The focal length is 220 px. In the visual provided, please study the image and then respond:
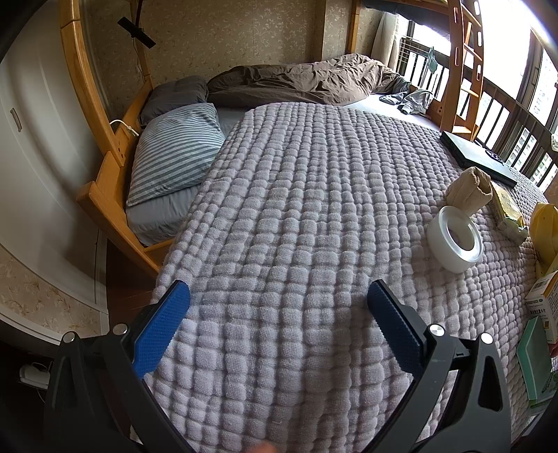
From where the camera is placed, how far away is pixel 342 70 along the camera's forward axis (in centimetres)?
133.3

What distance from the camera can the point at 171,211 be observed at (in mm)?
703

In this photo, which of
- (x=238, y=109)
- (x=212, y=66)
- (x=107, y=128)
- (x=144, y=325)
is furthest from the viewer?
(x=212, y=66)

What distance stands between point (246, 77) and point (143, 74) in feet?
3.095

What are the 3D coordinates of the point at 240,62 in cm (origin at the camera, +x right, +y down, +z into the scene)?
(-32.8, -153.2, 152.0)

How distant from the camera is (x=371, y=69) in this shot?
1308mm

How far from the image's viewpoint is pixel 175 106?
3.154 feet

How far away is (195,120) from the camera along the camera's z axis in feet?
2.722

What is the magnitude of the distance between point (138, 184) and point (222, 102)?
2.467 feet

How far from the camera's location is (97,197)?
0.455 m

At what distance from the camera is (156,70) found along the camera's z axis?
127.1cm

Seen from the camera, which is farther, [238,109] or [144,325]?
[238,109]

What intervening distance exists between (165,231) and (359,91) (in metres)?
1.499

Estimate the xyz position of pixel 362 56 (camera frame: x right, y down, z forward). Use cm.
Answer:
(79.6, -160.4, 140.6)

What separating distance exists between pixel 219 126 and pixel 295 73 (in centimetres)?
85.2

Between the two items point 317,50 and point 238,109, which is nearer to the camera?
point 238,109

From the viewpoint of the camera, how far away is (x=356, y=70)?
132.1 centimetres

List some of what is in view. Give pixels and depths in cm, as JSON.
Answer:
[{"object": "dark grey pillow", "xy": [173, 98], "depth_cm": 101.9}]
